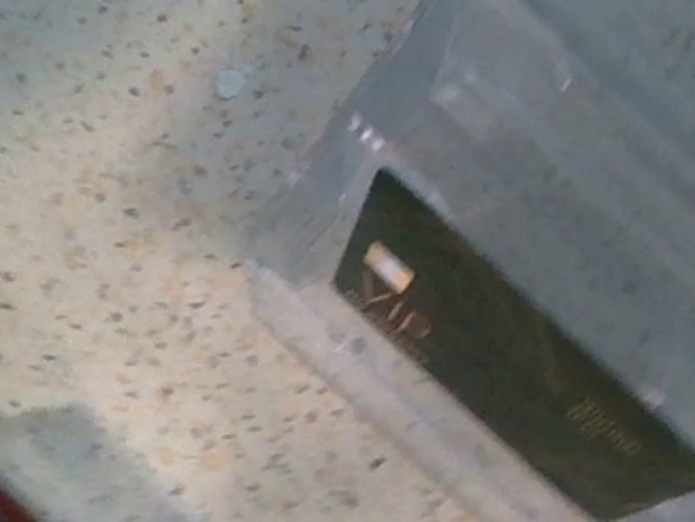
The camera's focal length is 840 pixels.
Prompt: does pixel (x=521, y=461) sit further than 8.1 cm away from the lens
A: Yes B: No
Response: A: Yes

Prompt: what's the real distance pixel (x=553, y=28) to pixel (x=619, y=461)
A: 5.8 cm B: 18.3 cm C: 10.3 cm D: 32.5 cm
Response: C: 10.3 cm

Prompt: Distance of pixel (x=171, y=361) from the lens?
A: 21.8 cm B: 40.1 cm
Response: A: 21.8 cm

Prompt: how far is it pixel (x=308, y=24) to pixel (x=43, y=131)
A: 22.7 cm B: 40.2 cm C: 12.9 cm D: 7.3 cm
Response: D: 7.3 cm

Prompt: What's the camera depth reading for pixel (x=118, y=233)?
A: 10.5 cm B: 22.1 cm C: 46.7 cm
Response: B: 22.1 cm

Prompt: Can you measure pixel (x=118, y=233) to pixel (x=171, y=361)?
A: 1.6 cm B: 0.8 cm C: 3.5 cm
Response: C: 3.5 cm

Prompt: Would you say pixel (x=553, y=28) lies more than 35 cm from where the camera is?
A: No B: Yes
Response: A: No

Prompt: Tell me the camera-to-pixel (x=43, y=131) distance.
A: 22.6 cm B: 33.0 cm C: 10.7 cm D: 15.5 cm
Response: A: 22.6 cm

